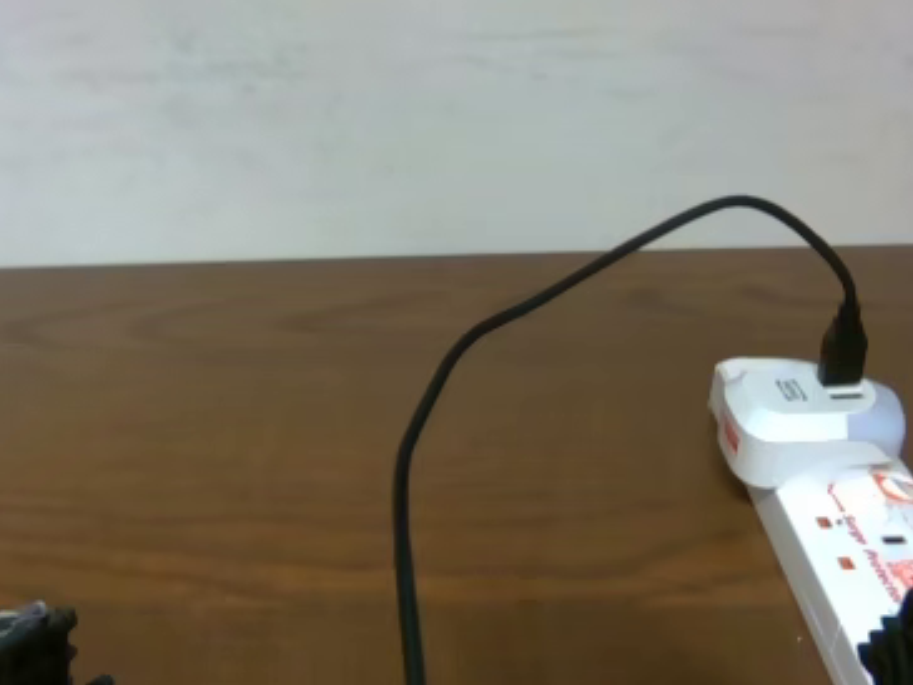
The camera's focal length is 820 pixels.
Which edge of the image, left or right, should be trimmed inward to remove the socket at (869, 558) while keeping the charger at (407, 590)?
right
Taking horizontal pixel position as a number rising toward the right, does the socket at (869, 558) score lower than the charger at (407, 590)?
no
